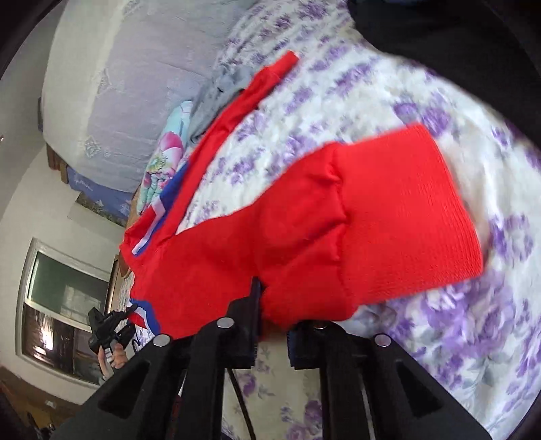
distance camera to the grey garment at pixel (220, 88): 0.423 m
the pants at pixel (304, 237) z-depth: 0.093 m
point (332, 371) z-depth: 0.051 m
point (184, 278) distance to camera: 0.231 m
